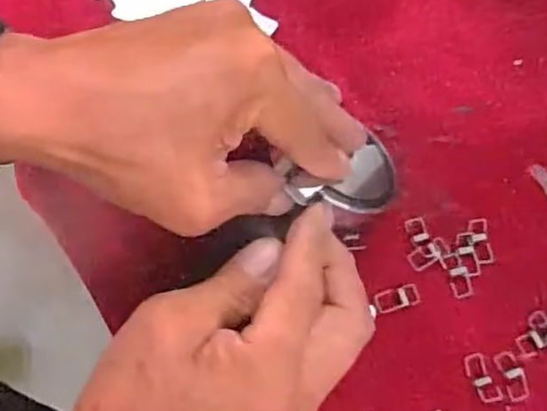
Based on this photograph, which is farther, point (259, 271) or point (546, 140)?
point (546, 140)

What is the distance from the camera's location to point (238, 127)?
25.1 cm

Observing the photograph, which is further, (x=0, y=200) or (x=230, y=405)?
(x=0, y=200)

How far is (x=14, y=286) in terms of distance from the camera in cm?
98.4

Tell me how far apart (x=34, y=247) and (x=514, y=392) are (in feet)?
2.713

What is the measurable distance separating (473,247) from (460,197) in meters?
0.028

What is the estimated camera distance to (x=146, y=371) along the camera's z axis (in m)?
0.257

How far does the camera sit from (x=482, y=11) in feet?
1.349

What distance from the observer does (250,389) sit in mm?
252

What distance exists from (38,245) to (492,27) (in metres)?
0.805

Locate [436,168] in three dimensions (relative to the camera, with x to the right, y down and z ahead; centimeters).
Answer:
(9.0, -2.1, 37.3)

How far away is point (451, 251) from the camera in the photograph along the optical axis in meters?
0.363

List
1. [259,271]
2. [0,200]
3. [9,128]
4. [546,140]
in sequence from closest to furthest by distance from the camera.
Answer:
[9,128], [259,271], [546,140], [0,200]

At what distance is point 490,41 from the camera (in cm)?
40.5

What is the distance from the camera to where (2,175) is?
1012 mm

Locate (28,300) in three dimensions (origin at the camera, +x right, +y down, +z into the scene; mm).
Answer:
(-383, 147, 982)

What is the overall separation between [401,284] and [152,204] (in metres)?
0.160

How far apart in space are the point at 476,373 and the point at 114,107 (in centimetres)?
23.3

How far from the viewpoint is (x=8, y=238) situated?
1000 millimetres

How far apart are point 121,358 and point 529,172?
253mm

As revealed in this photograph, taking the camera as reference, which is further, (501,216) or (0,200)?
(0,200)

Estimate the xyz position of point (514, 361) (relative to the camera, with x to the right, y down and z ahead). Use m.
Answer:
(0.123, 0.080, 0.353)

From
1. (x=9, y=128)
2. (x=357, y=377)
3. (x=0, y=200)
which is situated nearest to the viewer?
(x=9, y=128)
